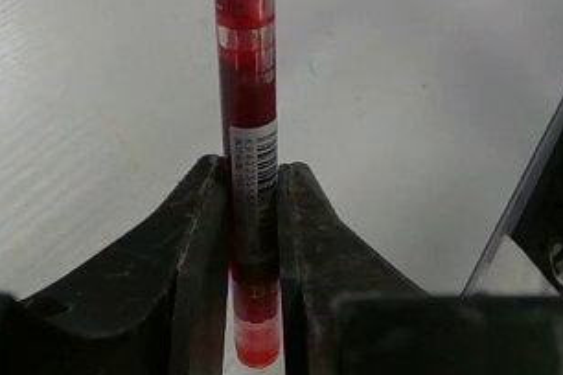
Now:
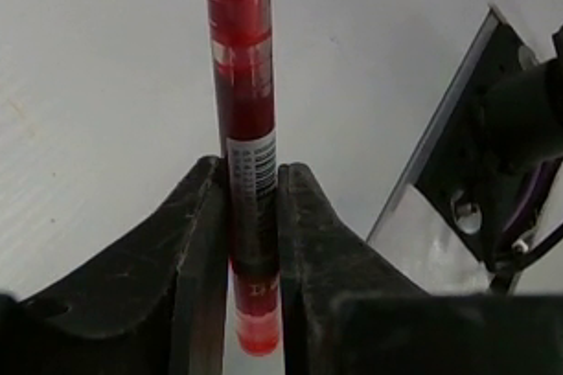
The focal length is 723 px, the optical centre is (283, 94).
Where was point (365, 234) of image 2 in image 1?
[461, 285]
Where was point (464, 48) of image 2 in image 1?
[556, 99]
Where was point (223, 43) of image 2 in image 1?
moved
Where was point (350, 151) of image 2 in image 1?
[444, 199]
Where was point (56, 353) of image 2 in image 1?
on the gripper
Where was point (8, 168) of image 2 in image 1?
[112, 198]
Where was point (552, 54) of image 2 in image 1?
out of view
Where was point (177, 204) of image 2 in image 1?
on the gripper
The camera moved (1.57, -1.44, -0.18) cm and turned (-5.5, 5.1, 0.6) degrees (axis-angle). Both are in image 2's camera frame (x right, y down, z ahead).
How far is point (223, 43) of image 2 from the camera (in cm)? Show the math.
Same point in image 1: it moved, so can't triangulate
Depth by eye: about 11.6 cm
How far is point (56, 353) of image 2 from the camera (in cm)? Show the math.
Same point in image 1: it moves with the camera, so can't triangulate
Depth by eye: about 3.2 cm
